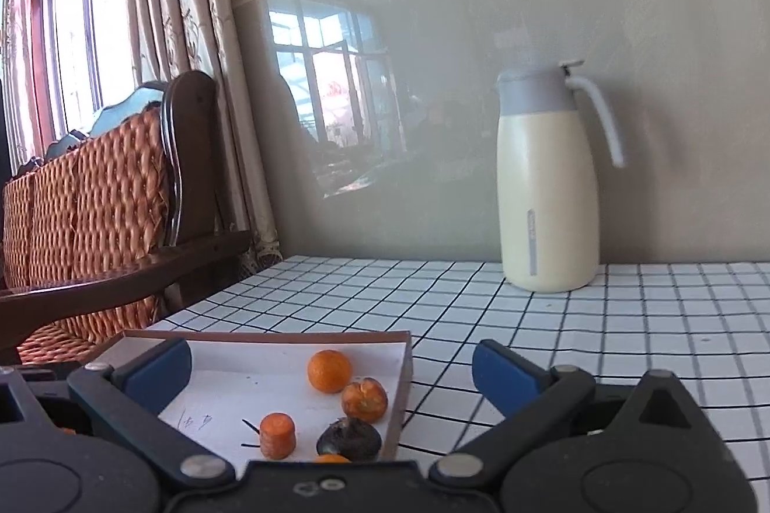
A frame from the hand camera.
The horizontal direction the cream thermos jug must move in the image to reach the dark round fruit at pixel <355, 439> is left.
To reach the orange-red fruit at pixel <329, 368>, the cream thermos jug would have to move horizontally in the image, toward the left.
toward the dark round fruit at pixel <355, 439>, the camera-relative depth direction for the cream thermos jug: closer
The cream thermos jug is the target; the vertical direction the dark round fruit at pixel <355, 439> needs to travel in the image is up.
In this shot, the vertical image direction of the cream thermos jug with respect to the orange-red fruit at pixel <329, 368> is up.
